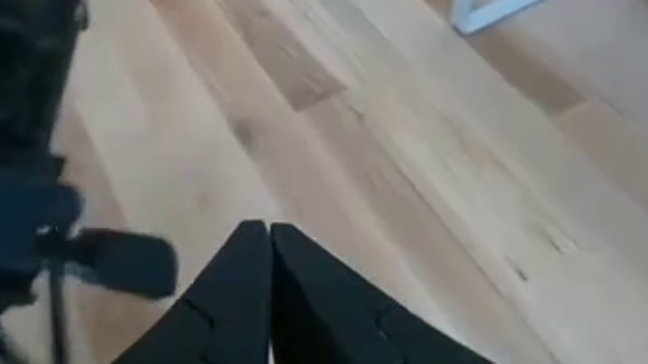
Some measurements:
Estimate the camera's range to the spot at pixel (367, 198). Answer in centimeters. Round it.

Approx. 39 cm.

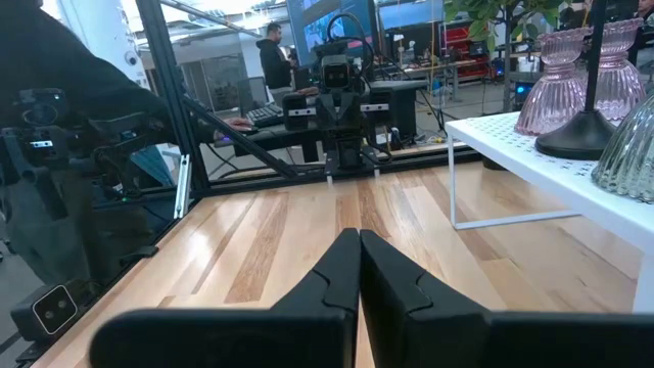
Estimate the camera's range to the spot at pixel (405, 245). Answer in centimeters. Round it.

Approx. 46 cm.

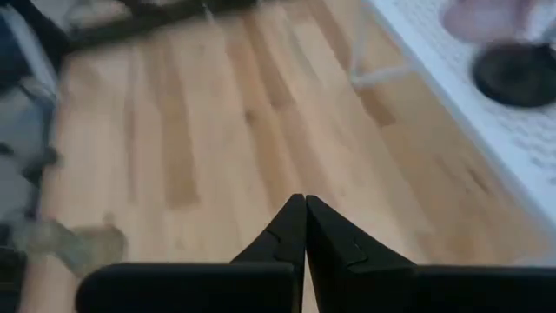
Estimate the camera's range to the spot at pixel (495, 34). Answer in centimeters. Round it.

Approx. 25 cm.

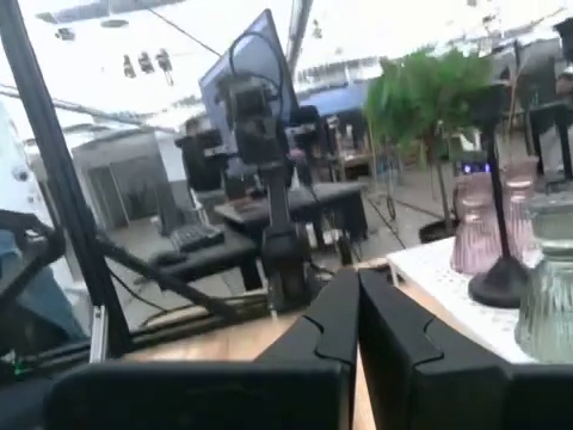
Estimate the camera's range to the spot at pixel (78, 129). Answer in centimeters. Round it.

Approx. 433 cm.

